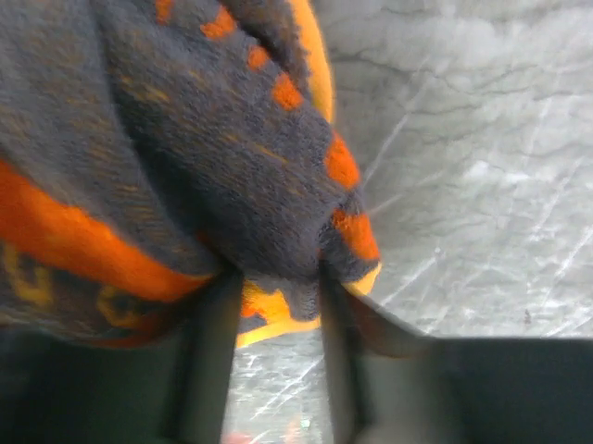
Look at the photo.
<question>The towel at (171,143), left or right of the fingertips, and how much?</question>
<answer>1.1 inches left</answer>
